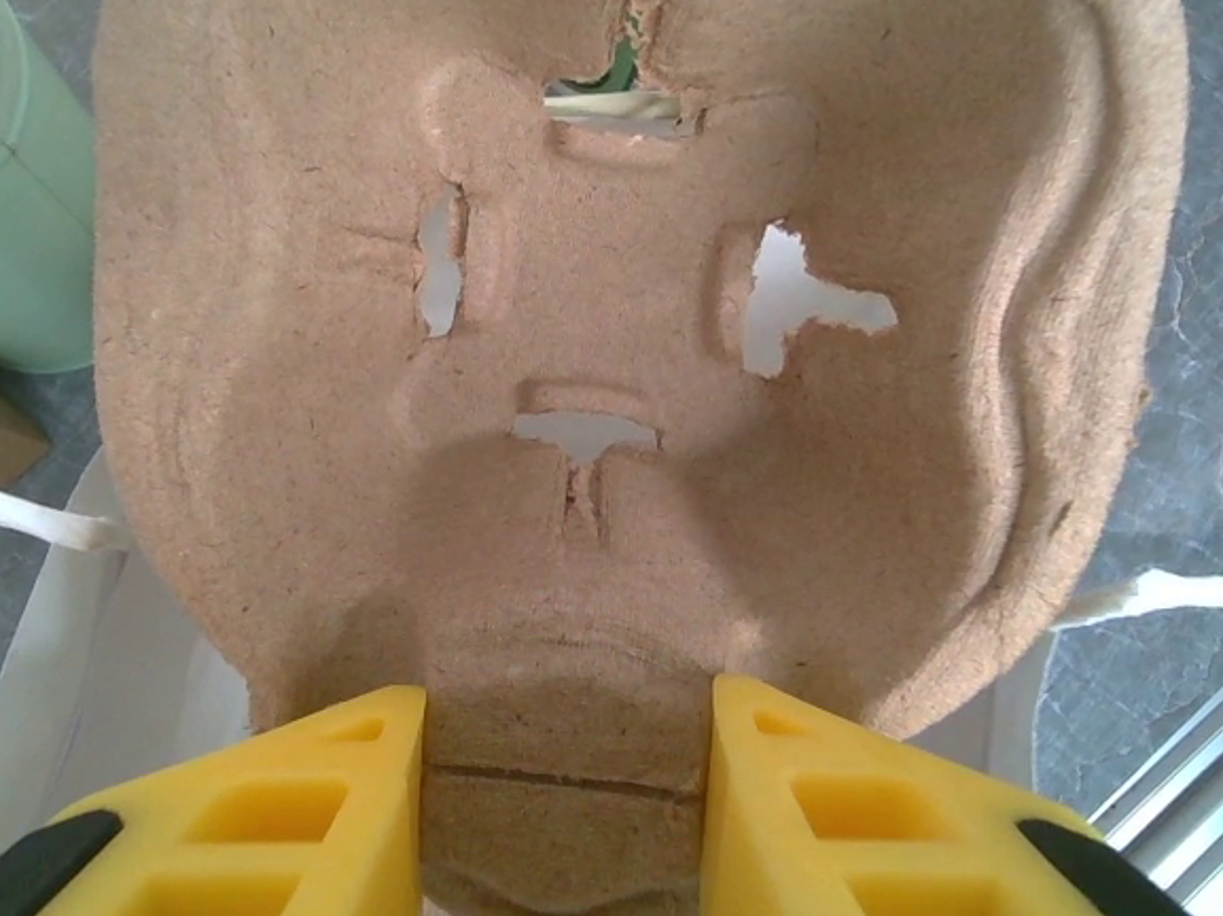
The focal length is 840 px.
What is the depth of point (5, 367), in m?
0.359
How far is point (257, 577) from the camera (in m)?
0.091
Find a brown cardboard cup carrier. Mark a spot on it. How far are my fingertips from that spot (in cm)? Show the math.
Where the fingertips would meet: at (562, 724), depth ≈ 9.4 cm
Brown cardboard cup carrier: at (940, 90), depth ≈ 9.0 cm
Ahead = object depth - fingertip depth = 9.0 - 9.4 = -0.4 cm
Right of the fingertips ≈ 4.1 cm
Down from the fingertips ≈ -7.0 cm
Distance = √(ahead² + right² + down²) = √((-0.4)² + 4.1² + (-7.0)²) = 8.1 cm
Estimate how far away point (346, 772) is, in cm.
7.1
